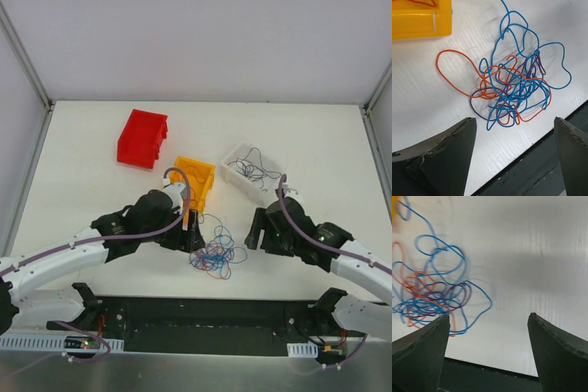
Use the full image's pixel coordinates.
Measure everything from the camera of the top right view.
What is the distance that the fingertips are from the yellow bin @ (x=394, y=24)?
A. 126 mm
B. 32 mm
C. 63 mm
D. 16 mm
A. 126 mm
